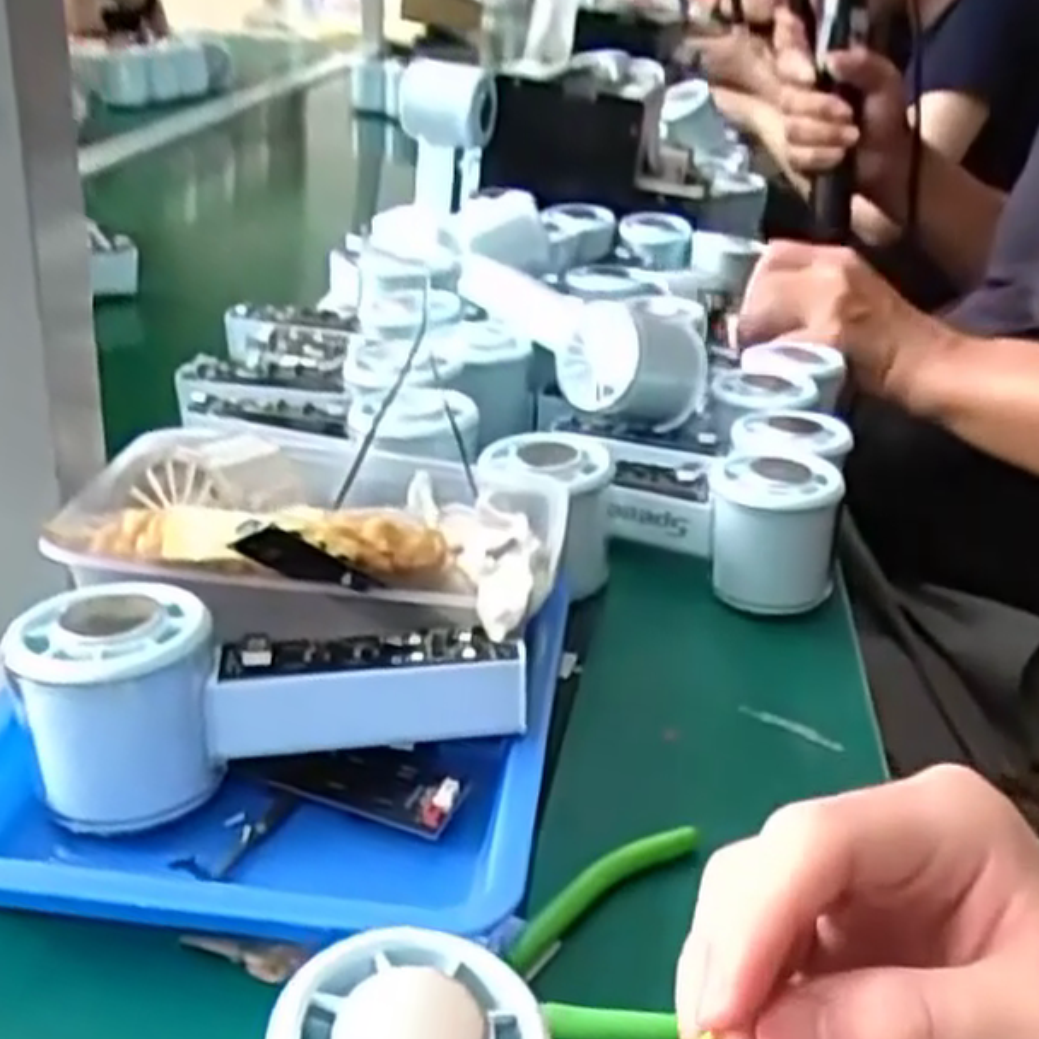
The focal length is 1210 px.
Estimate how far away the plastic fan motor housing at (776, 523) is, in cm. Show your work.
Edges: (776, 453), (776, 616)
Physical size ~ 7.4 cm
Size in the image = 616 - 453 = 163 px
Depth = focal length * physical size / size in the image = 1210 * 7.4 / 163 = 54.9 cm
